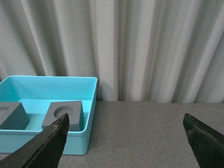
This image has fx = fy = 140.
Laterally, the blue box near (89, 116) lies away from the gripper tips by 65 millimeters to the left.
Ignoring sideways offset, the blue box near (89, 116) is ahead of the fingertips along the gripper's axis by 185 millimeters.
